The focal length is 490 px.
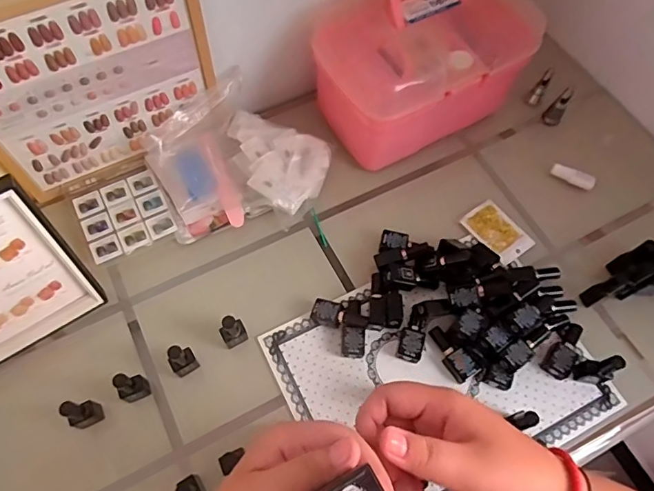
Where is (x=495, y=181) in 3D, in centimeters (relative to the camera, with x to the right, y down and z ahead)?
(27.3, -10.3, 81.0)

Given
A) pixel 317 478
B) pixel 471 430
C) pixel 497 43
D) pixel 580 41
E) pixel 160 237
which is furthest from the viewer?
pixel 580 41

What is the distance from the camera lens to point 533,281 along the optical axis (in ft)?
2.285

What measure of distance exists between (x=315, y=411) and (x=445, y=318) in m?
0.215

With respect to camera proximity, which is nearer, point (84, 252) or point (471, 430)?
point (471, 430)

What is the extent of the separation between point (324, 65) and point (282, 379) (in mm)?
448

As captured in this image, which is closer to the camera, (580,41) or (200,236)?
(200,236)

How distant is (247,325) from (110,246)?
238mm

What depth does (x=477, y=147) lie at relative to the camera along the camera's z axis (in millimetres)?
840

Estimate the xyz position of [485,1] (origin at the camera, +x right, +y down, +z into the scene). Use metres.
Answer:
(0.253, -0.392, 0.801)

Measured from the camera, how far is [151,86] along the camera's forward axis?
0.679 meters

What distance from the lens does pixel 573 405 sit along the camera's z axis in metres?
0.658

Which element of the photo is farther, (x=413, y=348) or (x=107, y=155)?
(x=107, y=155)

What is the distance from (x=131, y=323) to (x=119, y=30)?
386 mm

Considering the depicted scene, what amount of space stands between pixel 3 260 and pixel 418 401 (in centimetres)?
51.2

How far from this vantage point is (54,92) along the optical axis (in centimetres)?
60.6

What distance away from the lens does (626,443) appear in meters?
1.248

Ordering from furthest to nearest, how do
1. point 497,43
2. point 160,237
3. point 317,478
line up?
1. point 497,43
2. point 160,237
3. point 317,478

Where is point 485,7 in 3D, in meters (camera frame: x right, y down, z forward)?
(0.254, -0.383, 0.805)

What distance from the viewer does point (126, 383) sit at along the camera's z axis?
1.901 feet

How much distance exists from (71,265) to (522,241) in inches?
25.11

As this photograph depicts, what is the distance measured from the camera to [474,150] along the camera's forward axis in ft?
2.756

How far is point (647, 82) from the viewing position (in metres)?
0.824
